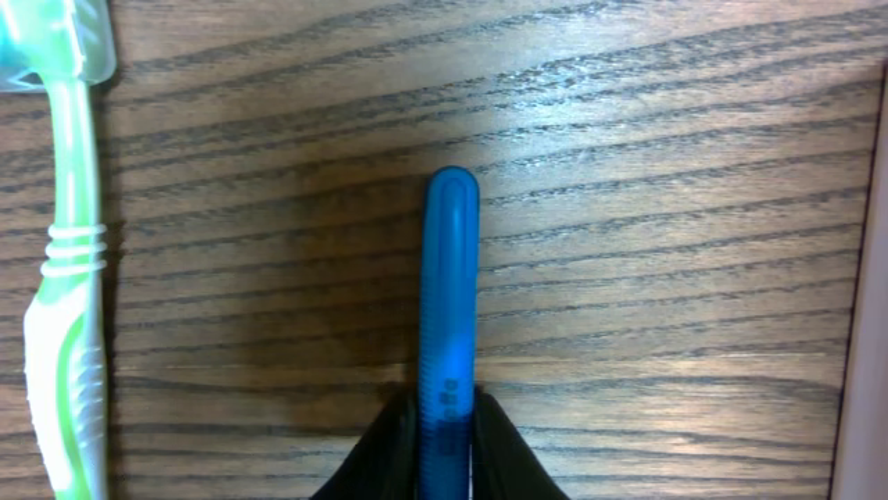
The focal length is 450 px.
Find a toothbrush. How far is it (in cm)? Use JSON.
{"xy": [451, 203], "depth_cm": 8.3}
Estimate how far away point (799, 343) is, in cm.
10.0
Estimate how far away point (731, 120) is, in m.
0.091
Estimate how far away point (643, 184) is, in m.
0.092
